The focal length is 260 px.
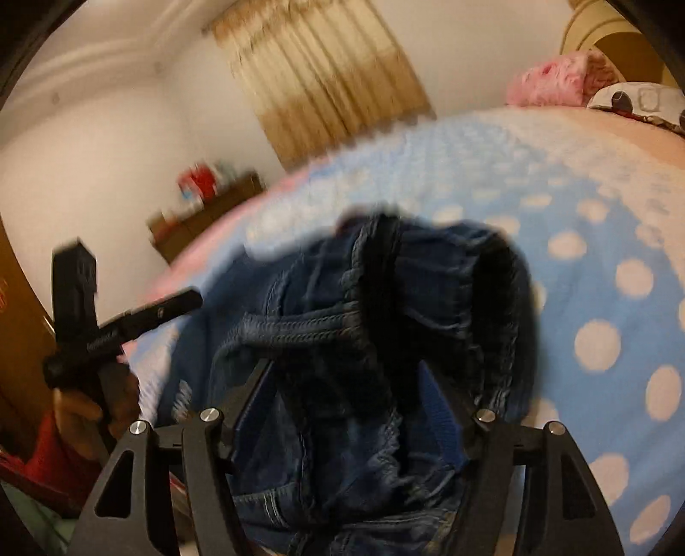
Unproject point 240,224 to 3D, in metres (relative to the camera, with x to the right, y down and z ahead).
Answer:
(-0.310, -0.207, 0.716)

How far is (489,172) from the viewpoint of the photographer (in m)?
0.267

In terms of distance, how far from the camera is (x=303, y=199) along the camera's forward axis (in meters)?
0.650

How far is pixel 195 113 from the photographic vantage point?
2.118 metres

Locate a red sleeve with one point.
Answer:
[46, 461]

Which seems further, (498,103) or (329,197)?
(498,103)

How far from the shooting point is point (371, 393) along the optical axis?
109 mm

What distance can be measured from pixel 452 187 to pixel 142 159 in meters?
2.888

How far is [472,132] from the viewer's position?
509 millimetres

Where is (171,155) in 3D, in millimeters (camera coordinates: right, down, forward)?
(-1862, -1498, 2066)

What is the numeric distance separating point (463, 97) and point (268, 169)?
2.000 m

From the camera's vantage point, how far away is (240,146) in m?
2.321

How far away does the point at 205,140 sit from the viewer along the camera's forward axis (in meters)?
2.332

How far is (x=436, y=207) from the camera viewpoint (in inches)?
9.89

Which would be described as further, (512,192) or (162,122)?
(162,122)

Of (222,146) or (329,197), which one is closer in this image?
(329,197)

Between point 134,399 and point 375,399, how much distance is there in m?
0.233

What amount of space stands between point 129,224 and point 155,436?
255.8 centimetres
